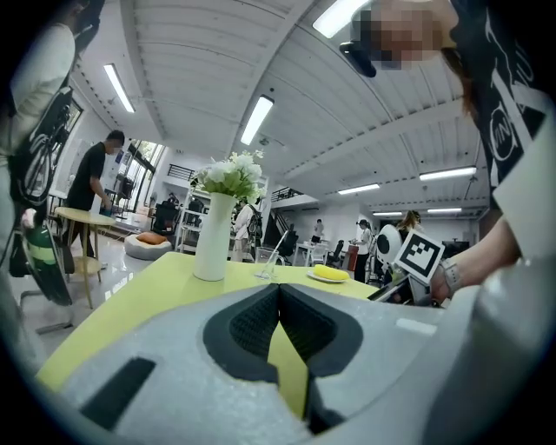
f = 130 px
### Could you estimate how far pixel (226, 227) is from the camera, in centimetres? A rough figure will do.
35 cm

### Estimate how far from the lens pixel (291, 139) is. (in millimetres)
2528 mm

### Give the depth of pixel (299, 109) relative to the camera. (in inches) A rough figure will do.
69 in

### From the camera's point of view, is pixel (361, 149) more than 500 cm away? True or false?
false

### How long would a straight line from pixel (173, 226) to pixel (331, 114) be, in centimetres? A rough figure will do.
410 cm

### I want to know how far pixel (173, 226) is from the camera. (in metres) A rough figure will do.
2.77 m

